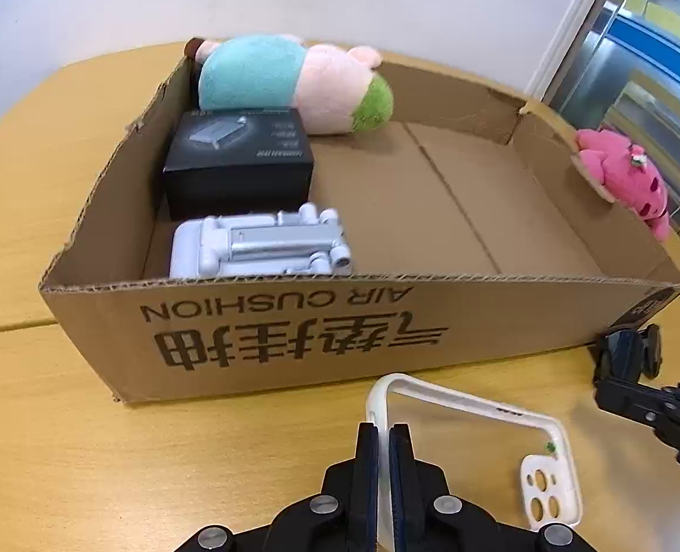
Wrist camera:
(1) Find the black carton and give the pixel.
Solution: column 239, row 154
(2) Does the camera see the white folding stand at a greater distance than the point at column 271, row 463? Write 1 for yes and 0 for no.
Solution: 1
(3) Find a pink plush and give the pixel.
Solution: column 623, row 177
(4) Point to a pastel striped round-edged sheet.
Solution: pastel striped round-edged sheet not visible
